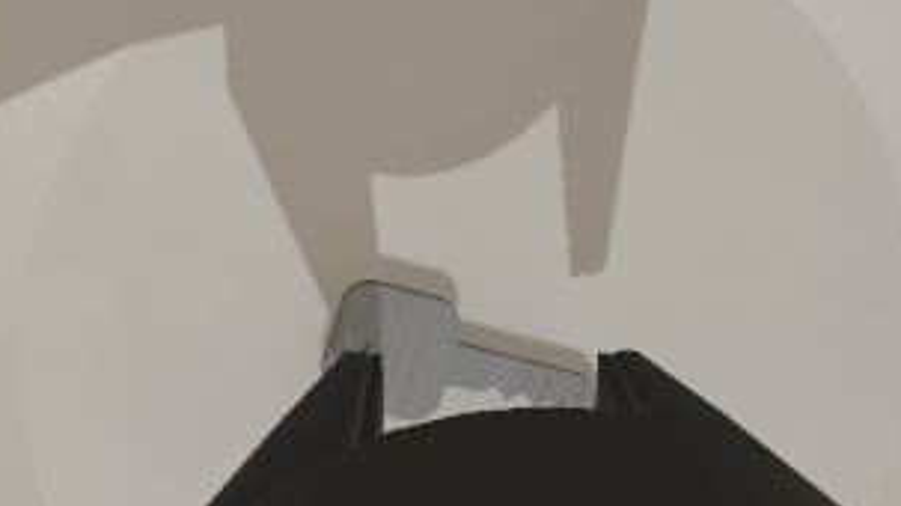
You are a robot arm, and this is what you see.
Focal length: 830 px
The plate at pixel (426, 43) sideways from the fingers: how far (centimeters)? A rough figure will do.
left 1 cm
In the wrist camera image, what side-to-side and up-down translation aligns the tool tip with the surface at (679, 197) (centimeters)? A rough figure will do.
right 3 cm, then up 2 cm
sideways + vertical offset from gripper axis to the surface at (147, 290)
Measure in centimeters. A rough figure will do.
left 5 cm, then up 1 cm
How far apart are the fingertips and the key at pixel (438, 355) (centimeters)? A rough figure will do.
1 cm
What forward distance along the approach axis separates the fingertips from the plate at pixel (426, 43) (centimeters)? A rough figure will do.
2 cm
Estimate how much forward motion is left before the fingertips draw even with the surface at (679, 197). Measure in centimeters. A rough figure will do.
2 cm
